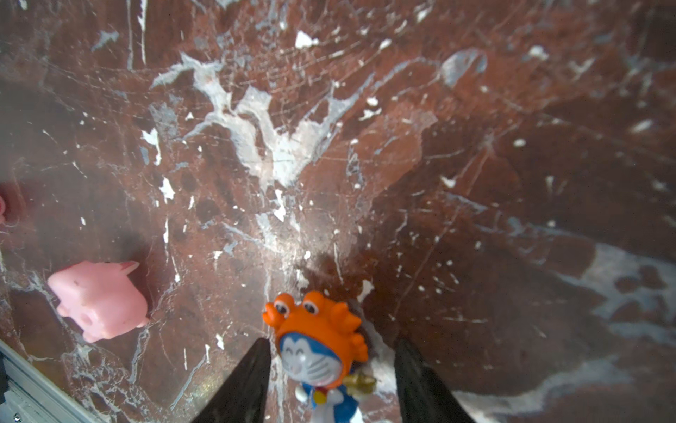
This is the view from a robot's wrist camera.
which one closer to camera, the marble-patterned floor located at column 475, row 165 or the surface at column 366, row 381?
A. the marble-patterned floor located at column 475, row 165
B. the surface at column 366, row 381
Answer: A
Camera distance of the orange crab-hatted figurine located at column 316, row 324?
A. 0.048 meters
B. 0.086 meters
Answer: B
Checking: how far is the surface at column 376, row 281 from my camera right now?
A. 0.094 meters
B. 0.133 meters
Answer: A
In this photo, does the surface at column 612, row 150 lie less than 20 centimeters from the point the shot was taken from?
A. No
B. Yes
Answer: B
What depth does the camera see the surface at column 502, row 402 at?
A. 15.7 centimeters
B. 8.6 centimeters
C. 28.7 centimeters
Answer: B
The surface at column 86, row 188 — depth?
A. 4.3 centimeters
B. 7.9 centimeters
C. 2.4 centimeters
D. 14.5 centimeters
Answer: D
